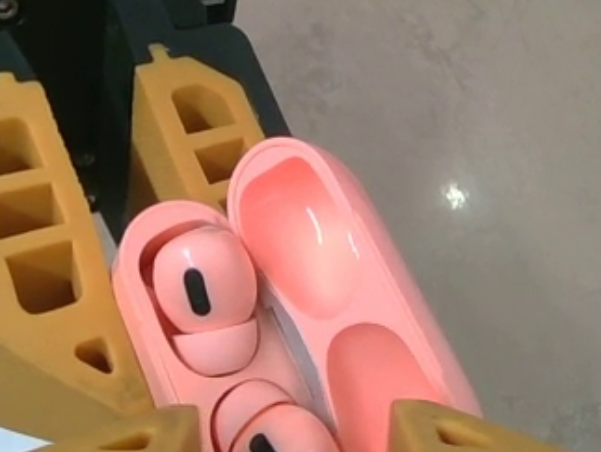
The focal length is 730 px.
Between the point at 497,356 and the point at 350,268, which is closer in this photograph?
the point at 350,268

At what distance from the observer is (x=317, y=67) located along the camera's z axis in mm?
547

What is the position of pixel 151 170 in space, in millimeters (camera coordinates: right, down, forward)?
(-29, -11, 142)

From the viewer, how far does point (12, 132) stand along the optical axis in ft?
0.40

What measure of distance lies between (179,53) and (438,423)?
89 millimetres

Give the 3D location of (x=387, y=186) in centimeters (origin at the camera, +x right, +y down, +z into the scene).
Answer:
(5.8, -2.7, 49.2)

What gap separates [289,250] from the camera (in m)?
0.11

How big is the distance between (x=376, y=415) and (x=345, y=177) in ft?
0.11

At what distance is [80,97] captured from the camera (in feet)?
0.53

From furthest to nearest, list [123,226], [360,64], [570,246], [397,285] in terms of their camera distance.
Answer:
[360,64] → [570,246] → [123,226] → [397,285]

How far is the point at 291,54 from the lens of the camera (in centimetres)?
55.1

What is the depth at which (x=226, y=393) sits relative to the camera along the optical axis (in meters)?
0.11

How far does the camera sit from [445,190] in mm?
496

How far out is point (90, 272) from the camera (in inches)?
4.61

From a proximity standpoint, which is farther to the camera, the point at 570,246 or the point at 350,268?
the point at 570,246

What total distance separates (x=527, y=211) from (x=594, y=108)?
126 mm

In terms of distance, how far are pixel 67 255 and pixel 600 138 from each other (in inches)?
19.72

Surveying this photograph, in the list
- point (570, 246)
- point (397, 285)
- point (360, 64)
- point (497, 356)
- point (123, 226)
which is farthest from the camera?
point (360, 64)

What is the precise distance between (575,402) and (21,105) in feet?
1.25

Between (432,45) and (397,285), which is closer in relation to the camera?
(397,285)

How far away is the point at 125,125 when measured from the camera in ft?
0.50

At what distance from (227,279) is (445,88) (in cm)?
47.4

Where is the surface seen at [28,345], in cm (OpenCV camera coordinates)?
(-4.0, 1.8, 10.9)
